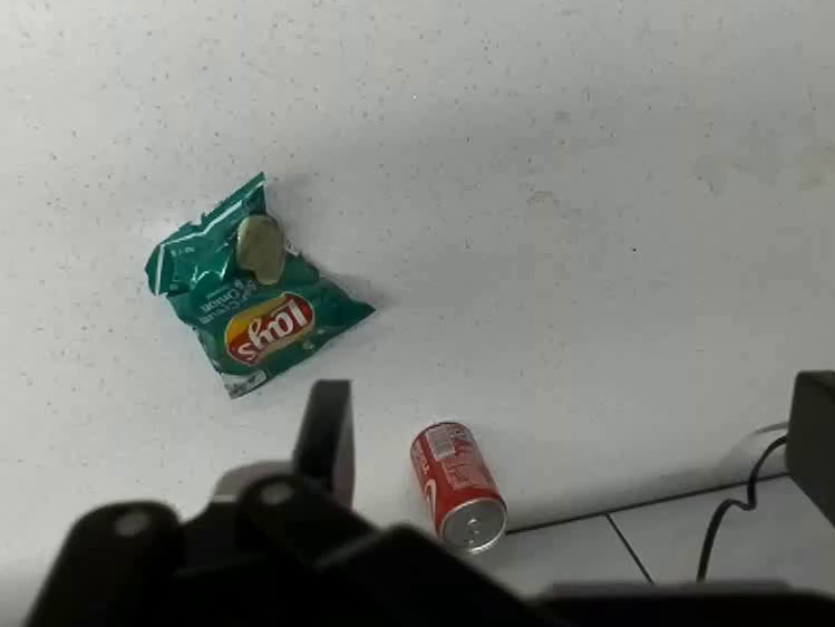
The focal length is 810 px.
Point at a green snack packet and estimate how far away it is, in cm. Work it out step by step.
Position in the image: (263, 311)
Opposite edges: (202, 218), (306, 358)
Apparent size = sqrt((306 - 202)**2 + (358 - 218)**2) = 174 px
Actual size ~ 12.4 cm
Depth = focal length * actual size / apparent size = 810 * 12.4 / 174 = 57.7 cm
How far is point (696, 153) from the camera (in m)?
0.635
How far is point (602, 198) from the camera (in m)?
0.632
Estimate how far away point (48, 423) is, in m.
0.606
